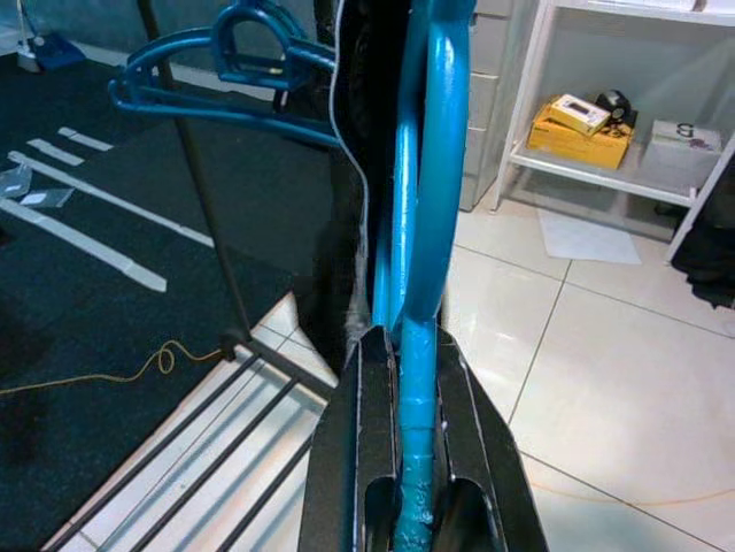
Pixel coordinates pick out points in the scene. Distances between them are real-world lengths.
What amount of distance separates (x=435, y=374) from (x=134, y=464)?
105.2 centimetres

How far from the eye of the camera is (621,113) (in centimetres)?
139.4

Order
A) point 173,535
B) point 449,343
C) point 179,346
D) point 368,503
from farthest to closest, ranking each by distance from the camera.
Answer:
point 179,346 > point 173,535 > point 449,343 > point 368,503

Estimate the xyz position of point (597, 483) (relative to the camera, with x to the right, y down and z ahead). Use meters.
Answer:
(0.449, 0.412, 0.920)

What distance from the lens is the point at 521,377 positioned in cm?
109.8

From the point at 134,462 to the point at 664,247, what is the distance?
1.572m

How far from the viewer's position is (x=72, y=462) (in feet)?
3.055

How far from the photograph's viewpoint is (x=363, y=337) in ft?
0.303

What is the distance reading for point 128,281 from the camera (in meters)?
1.333

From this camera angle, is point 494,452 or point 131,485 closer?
point 494,452

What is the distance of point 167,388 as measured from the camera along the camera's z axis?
1084 millimetres

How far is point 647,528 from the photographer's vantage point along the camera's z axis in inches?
34.00

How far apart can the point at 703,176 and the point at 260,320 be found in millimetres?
1234

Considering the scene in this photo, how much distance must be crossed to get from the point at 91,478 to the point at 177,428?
205mm

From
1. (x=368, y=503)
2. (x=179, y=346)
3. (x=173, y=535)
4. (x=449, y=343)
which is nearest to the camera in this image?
(x=368, y=503)

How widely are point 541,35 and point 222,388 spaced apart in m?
1.242

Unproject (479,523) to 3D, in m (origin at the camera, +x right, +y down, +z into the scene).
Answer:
(0.016, 0.036, 0.067)

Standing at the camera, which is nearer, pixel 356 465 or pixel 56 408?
pixel 356 465

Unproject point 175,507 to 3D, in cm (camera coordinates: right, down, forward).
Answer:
(-33.1, 39.2, 78.6)

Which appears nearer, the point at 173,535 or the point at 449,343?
the point at 449,343

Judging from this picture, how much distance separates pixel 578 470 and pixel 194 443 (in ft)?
2.566

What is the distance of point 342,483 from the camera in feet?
0.221

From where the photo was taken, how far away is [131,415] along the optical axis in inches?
40.25
